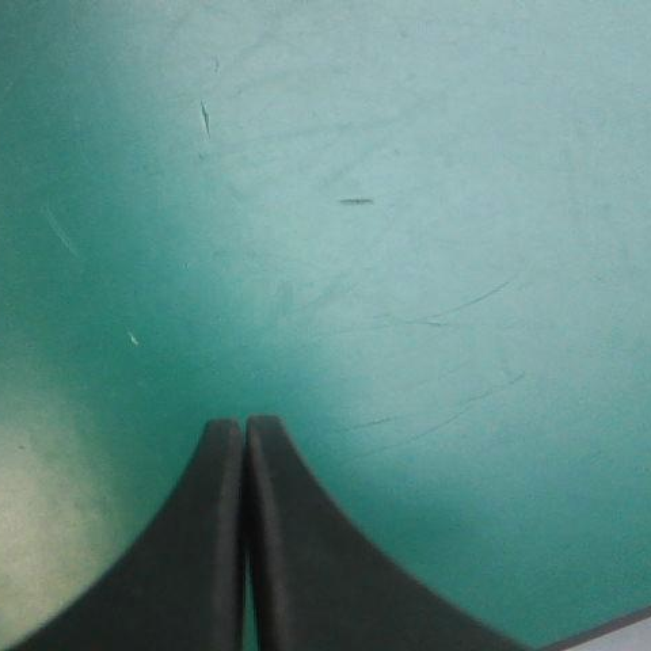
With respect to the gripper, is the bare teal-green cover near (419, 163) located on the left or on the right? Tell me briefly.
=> I'd say right.
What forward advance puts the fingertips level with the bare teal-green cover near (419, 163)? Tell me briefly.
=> About 8.8 cm along the axis.
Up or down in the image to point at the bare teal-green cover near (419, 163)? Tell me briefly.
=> Up in the wrist-cam view.
